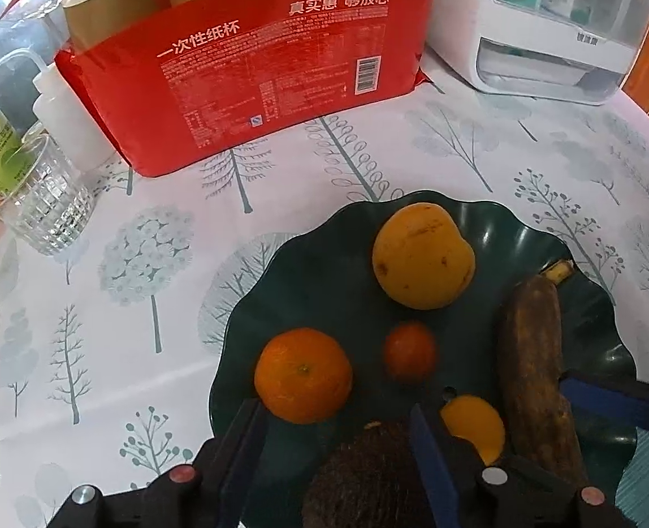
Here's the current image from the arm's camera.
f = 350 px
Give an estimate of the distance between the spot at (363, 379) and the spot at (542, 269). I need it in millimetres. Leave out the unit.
129
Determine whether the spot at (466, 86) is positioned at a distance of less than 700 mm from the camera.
yes
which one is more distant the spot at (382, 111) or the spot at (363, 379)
spot at (382, 111)
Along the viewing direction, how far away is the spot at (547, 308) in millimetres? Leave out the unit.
155
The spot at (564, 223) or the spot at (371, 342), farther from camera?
spot at (564, 223)
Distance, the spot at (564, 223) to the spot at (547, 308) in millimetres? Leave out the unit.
115
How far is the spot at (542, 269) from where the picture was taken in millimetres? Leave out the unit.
184
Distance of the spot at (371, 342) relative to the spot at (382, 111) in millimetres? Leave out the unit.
221
